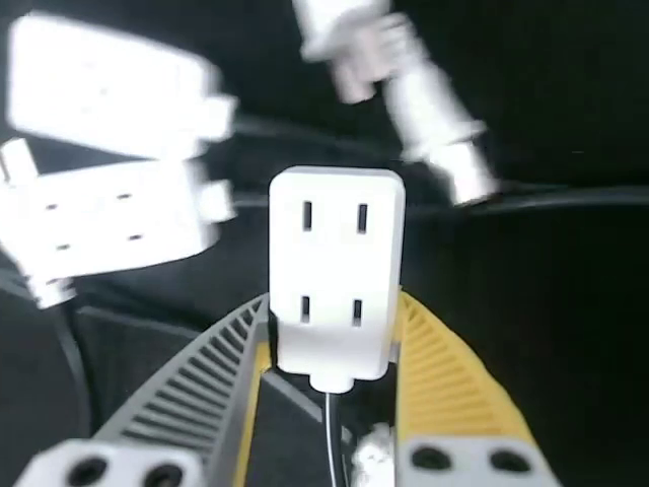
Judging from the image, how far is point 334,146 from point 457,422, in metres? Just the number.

0.085

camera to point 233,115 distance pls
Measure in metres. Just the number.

0.130

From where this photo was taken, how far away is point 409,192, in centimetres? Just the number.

13.8

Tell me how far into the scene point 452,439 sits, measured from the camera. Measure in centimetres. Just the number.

7.5

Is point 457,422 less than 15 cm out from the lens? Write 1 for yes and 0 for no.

1

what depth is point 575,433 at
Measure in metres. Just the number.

0.148

